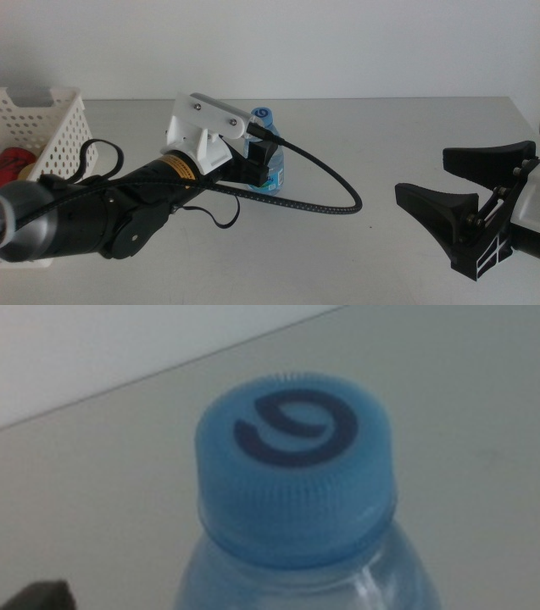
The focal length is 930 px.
Operator: Let me know the depth of the spot at column 400, row 386. Use cm. Answer in a sentence.
Robot: The spot at column 400, row 386 sits 44.3 centimetres from the camera.
Operator: I'd like the distance from the camera to the spot at column 517, row 555. Use cm. Answer in a sentence.
Robot: The spot at column 517, row 555 sits 35.1 centimetres from the camera.
Operator: The spot at column 59, row 345 is how far from the spot at column 415, row 450? Use cm. Answer in a sentence.
Robot: The spot at column 415, row 450 and the spot at column 59, row 345 are 16.8 centimetres apart.
Operator: How far off is the spot at column 415, row 450 from whoever took this picture? Use cm. Answer in a sentence.
Robot: The camera depth at the spot at column 415, row 450 is 40.5 centimetres.
